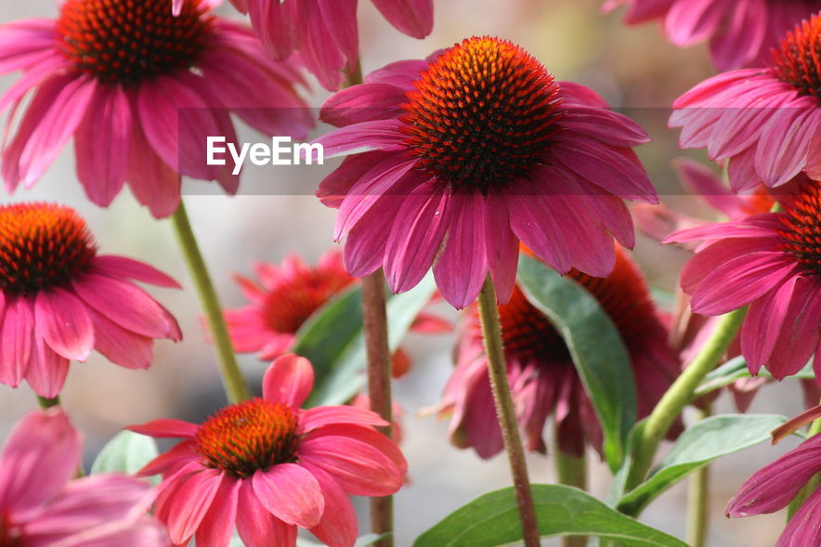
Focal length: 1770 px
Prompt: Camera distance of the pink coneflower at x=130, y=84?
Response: 42.1 cm or so.

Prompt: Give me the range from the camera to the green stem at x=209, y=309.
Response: Roughly 40.1 cm from the viewpoint.

